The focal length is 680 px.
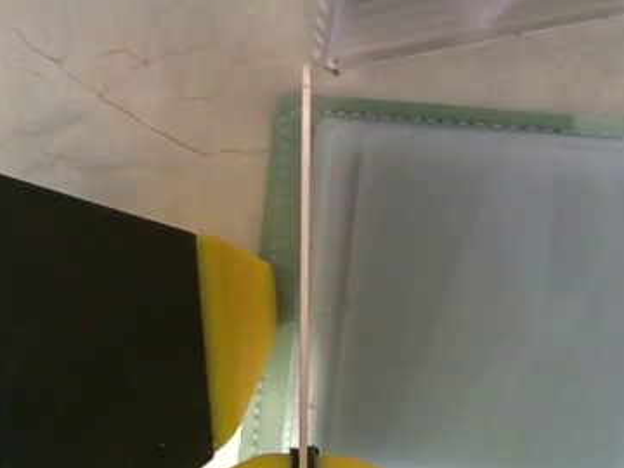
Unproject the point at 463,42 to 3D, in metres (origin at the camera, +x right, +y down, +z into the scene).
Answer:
(0.029, -0.036, 0.130)

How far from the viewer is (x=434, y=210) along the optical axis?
13.4 cm

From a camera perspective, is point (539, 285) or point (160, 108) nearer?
point (539, 285)

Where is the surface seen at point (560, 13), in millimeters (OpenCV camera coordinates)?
(45, -40, 124)

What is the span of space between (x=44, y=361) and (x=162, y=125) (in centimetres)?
7.7

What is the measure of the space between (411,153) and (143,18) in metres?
0.069

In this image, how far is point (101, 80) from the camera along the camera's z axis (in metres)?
0.157

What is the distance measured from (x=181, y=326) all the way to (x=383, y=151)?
5.7 cm

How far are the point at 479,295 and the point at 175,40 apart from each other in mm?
85

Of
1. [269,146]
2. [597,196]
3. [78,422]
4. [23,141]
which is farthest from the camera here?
[23,141]

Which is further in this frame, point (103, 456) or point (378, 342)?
point (378, 342)

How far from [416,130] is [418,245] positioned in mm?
22

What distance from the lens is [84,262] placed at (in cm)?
9.1

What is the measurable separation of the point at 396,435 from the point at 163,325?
2.44 inches

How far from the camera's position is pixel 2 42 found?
16.6cm

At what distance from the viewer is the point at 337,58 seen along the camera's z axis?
13.8 centimetres

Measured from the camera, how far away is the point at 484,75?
0.129m

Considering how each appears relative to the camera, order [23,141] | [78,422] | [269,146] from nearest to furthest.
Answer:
[78,422] < [269,146] < [23,141]

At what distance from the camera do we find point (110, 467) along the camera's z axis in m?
0.095

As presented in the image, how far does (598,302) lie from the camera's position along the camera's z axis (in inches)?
4.89

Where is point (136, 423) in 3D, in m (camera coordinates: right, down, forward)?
(-0.026, 0.028, 0.098)

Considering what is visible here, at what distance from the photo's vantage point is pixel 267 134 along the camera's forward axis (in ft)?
0.474
